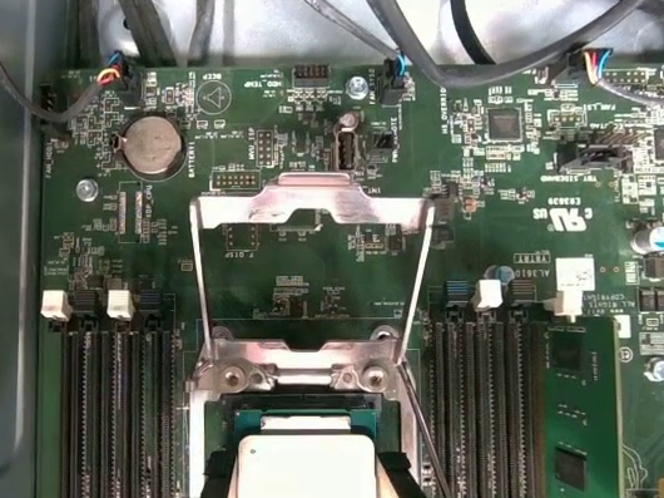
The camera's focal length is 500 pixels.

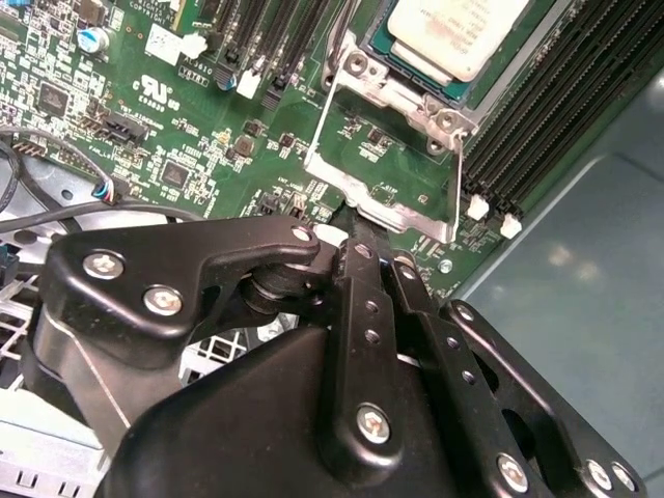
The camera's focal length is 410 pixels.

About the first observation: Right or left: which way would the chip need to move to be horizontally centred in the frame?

left

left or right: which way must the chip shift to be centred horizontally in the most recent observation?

right

